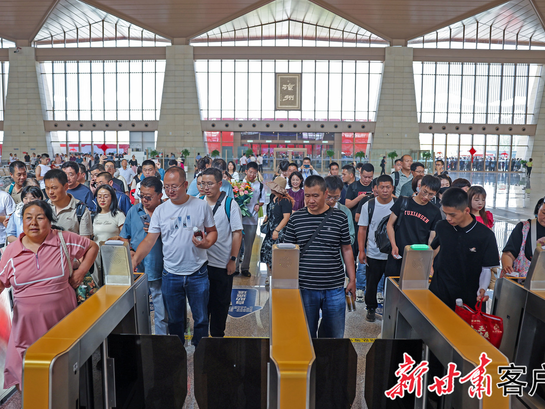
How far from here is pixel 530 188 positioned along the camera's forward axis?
22.0m

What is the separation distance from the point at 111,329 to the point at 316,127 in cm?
3227

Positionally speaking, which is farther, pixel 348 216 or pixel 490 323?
pixel 348 216

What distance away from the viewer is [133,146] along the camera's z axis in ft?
114

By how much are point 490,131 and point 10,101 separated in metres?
38.7

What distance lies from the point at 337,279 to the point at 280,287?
0.77 m

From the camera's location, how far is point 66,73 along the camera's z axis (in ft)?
111

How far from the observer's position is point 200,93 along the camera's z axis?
111ft

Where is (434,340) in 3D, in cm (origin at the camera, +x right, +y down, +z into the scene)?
(94, 80, 248)

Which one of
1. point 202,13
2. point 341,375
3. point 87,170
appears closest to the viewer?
point 341,375

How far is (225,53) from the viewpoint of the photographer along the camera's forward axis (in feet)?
105

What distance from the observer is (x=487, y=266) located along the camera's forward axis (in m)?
3.42

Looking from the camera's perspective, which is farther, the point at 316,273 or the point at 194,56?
the point at 194,56

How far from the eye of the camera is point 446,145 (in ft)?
120

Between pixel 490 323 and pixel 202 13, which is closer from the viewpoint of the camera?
pixel 490 323

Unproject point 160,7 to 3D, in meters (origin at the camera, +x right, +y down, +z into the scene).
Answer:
(-7.24, -12.74, 26.87)

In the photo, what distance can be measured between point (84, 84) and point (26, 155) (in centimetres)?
1064

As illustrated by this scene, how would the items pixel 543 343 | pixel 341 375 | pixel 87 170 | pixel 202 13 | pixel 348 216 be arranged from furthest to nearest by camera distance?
pixel 202 13 → pixel 87 170 → pixel 348 216 → pixel 543 343 → pixel 341 375

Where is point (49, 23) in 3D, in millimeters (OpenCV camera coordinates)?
(-16383, -13311, 30265)

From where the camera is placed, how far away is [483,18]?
31185mm

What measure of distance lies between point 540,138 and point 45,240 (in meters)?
39.2

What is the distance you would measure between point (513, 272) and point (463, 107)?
36.0 meters

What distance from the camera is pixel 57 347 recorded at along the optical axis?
2.06 metres
